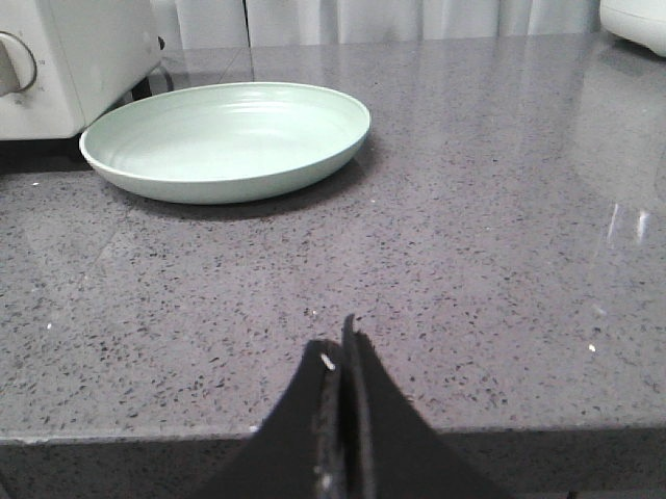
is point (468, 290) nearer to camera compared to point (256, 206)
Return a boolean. true
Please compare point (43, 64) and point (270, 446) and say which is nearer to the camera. point (270, 446)
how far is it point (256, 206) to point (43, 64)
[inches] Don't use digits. six inches
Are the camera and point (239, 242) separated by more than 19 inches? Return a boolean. false
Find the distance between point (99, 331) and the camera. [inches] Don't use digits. nine inches
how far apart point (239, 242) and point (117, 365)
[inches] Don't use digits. four inches
